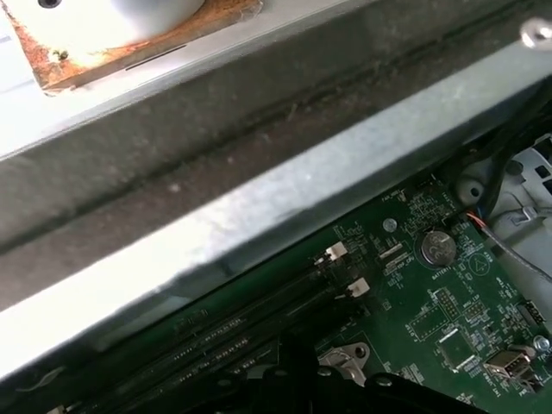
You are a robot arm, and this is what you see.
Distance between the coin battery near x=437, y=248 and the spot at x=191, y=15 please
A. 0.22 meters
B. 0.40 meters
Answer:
A
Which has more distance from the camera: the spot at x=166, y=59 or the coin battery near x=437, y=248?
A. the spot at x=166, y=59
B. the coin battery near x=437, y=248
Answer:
A
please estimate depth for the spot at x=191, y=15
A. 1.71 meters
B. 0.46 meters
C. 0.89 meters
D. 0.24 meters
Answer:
D
